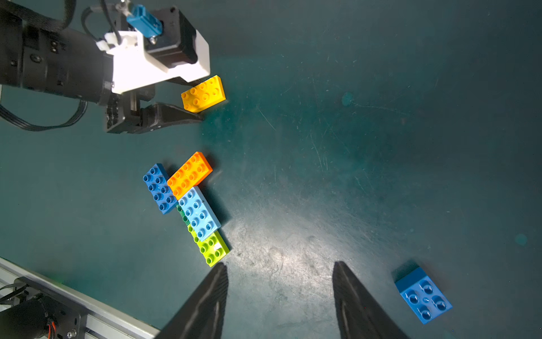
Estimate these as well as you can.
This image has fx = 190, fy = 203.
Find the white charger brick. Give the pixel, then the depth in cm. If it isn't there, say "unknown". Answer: unknown
Calculate the tool-frame translation, excluding approach, that aligns the gripper with the small square blue brick located at <424, 295>. Give it in cm. Answer in a sentence. If it isn't there, say "unknown". Answer: Getting the TCP in line with the small square blue brick located at <424, 295> takes 15.2 centimetres to the right and 10.4 centimetres down.
